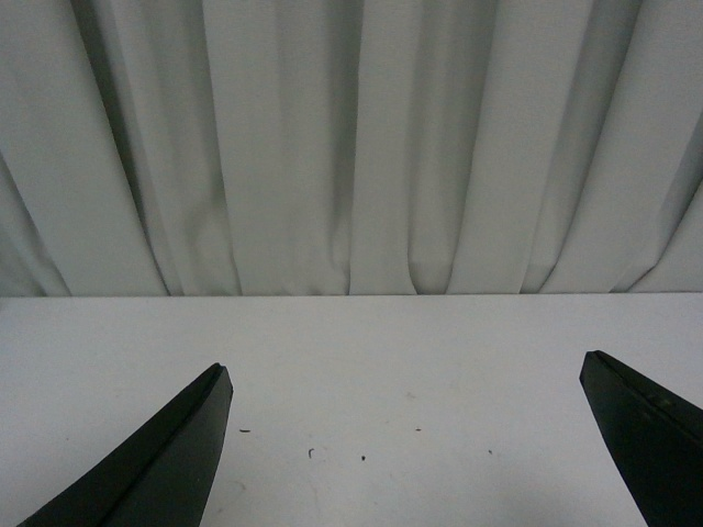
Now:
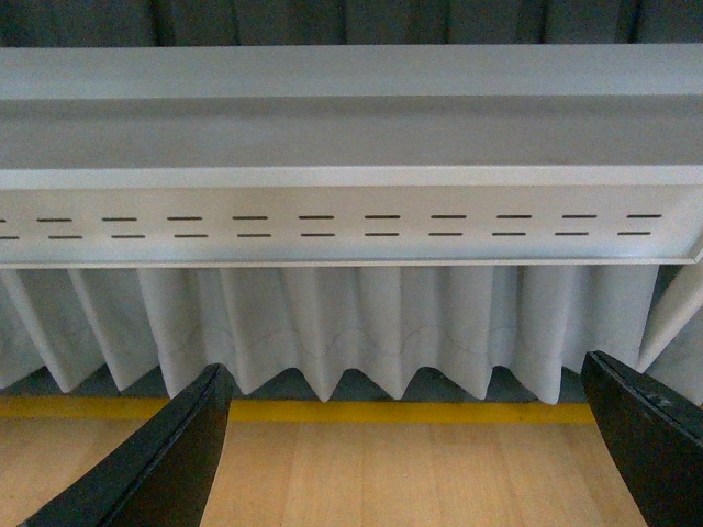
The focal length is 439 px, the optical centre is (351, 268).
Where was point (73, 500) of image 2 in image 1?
on the gripper
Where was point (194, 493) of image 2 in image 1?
on the gripper
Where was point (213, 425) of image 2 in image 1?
on the gripper
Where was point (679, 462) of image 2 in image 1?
on the gripper
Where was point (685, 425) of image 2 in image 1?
on the gripper
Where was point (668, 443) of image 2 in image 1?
on the gripper
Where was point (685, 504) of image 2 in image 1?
on the gripper
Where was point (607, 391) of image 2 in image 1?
on the gripper
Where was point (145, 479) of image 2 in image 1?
on the gripper
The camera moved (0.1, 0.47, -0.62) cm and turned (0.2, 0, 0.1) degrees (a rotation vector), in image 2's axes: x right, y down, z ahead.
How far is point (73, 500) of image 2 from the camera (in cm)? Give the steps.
Match in image 1: it moves with the camera, so can't triangulate
Depth ~ 6.3 cm
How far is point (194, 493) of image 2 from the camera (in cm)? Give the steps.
Match in image 1: it moves with the camera, so can't triangulate
Depth ~ 8.2 cm
